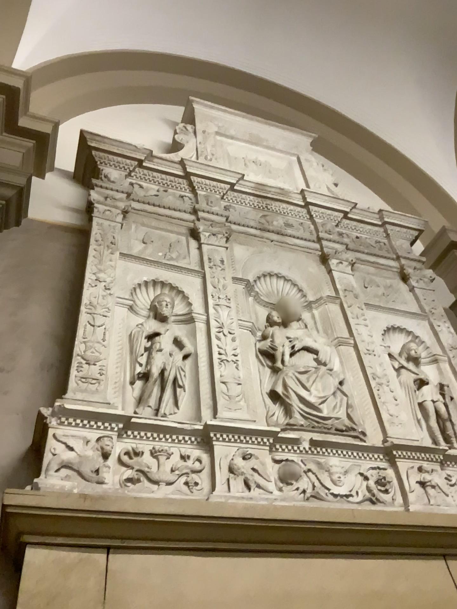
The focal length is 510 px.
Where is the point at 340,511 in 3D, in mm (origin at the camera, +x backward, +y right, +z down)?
(-1719, 373, 701)

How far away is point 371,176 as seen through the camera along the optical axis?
4.38m

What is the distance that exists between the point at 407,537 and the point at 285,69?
3.76m

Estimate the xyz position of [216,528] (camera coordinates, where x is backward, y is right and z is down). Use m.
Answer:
(-1.58, -0.04, 0.69)

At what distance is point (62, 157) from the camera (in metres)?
2.90

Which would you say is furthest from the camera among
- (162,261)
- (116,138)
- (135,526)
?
(116,138)

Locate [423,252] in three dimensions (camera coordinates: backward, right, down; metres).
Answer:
(-3.53, 1.34, -0.35)

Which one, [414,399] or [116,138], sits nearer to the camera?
[414,399]

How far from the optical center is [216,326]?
2.34 m

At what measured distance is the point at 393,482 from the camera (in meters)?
2.02

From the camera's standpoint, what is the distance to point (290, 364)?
2.33m

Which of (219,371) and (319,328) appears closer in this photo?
(219,371)

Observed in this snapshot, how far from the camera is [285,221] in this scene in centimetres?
317

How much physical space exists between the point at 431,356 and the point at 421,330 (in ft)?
0.62

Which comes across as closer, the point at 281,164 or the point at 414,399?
the point at 414,399

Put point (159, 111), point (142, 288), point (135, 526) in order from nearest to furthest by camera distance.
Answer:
point (135, 526) → point (142, 288) → point (159, 111)

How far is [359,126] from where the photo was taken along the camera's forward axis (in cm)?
434

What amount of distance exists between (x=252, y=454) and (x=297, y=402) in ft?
1.29

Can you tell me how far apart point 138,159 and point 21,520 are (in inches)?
82.6

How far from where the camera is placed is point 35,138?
273 centimetres

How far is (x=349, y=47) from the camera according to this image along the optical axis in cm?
421

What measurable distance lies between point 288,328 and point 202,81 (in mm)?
2578

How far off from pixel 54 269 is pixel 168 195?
2.64 ft
